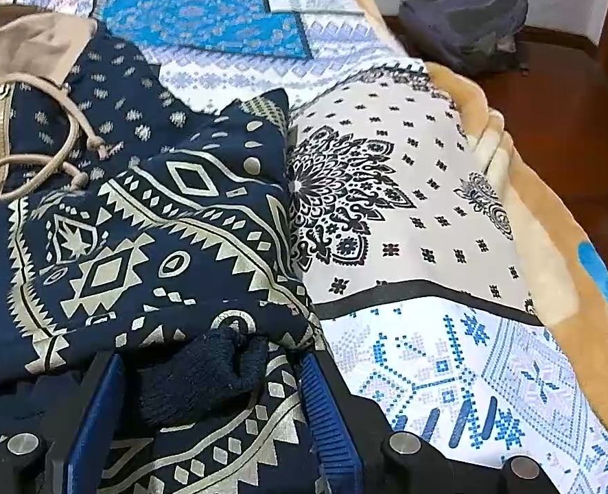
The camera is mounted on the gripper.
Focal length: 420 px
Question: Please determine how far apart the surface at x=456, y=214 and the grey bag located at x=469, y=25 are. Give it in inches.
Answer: 49.4 inches

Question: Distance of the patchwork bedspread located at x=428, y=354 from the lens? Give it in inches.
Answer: 4.8 inches

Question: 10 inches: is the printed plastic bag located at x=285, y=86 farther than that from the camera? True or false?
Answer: This photo doesn't show any printed plastic bag.

